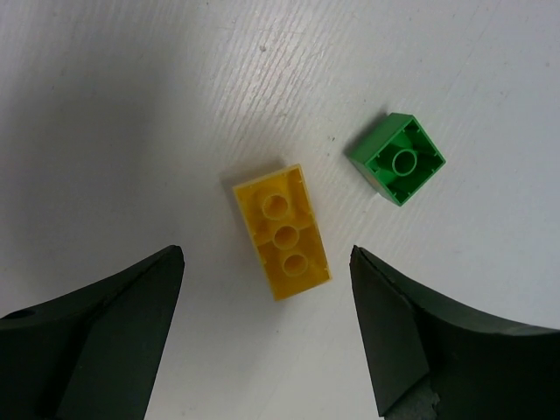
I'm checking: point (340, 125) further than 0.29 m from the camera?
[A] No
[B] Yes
A
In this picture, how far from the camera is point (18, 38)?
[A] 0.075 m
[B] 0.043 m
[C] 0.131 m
C
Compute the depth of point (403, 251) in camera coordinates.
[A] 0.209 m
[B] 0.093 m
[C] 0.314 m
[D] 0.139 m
A
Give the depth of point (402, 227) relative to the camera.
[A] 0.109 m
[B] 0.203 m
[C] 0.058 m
B
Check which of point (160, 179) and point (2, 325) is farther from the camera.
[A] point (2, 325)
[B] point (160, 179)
B
